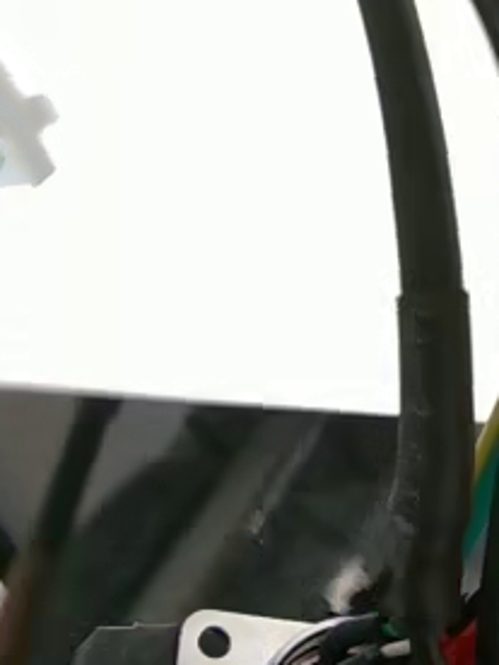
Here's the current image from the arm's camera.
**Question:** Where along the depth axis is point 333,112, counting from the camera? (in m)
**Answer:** Maybe 0.437 m.

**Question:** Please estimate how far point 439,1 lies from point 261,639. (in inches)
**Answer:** About 12.7 in, straight-line.

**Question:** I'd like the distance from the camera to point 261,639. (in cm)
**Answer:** The camera is 10.5 cm from point 261,639.

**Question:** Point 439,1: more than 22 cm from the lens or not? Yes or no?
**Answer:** Yes

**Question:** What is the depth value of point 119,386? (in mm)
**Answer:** It's roughly 687 mm from the lens.

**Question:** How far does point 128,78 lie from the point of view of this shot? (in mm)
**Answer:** Its depth is about 493 mm.

